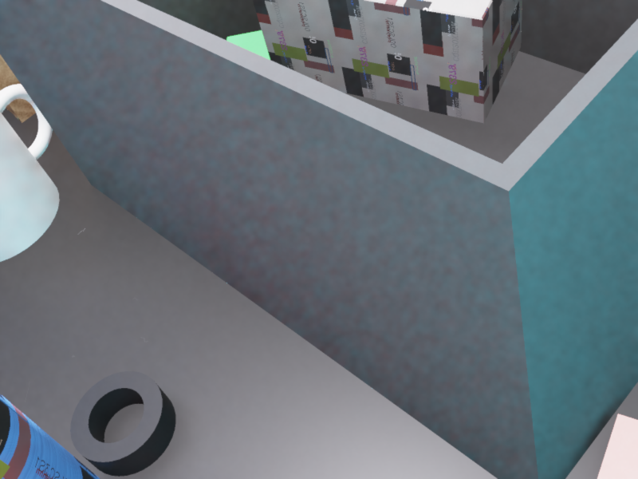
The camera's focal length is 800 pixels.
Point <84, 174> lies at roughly 569 millimeters from the camera.
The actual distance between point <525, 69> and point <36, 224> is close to 350 millimeters.
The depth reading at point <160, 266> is 511 millimeters.
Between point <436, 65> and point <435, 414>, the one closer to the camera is point <435, 414>.
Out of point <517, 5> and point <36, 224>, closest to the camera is point <517, 5>.
